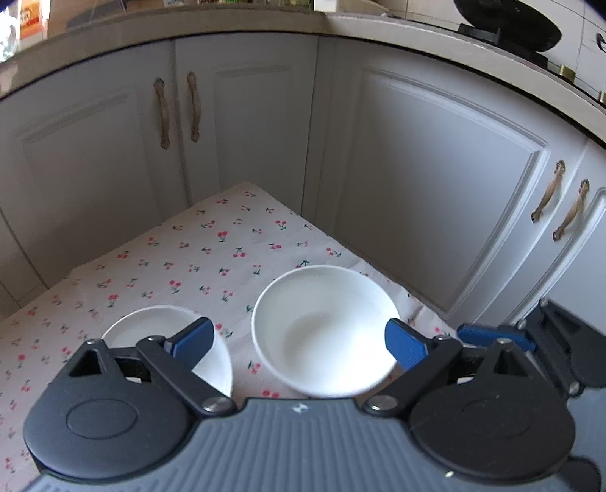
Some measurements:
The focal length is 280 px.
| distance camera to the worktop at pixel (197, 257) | 31 centimeters |
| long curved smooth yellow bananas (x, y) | no long curved smooth yellow bananas in view |
